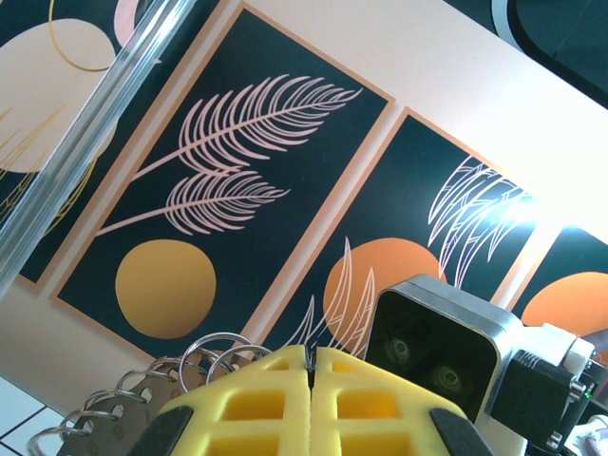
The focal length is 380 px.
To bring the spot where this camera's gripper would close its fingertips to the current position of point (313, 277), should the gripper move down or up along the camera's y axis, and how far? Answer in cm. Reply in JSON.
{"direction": "down", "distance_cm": 5.1}

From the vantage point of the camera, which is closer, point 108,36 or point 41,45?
point 41,45

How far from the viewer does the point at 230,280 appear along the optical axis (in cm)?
66.8

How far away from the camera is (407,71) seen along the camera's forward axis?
2.199 feet

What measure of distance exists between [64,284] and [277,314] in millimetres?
383

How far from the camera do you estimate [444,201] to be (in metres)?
0.673

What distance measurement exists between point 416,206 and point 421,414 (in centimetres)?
64.2

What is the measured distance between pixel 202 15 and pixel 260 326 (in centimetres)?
56.3

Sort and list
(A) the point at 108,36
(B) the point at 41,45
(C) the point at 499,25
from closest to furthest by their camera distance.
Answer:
(B) the point at 41,45 < (A) the point at 108,36 < (C) the point at 499,25

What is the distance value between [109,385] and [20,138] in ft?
1.409

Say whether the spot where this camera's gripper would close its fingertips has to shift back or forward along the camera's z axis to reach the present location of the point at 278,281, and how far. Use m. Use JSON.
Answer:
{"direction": "forward", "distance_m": 0.577}

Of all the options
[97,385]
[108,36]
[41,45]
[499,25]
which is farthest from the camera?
[499,25]

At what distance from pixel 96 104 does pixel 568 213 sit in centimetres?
85.6

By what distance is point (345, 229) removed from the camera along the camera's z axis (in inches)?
26.43

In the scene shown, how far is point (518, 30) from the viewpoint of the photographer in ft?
6.554

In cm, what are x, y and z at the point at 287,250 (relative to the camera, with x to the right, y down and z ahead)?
(-2.6, 3.6, 67.0)

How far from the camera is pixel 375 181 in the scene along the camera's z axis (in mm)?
671

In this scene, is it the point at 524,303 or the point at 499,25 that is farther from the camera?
the point at 499,25

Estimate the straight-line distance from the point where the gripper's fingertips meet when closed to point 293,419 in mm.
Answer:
33

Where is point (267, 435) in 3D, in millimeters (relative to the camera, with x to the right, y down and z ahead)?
(-5, 32, 58)

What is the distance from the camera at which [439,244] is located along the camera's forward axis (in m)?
0.674

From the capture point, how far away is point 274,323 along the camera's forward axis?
0.670m

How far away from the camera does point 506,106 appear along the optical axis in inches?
26.52

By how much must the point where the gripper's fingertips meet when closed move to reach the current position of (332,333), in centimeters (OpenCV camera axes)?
(5.4, 15.2, 57.9)

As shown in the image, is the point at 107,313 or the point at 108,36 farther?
the point at 107,313

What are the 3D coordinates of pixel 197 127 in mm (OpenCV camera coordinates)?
(-186, -182, 665)

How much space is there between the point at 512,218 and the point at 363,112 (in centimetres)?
33.0
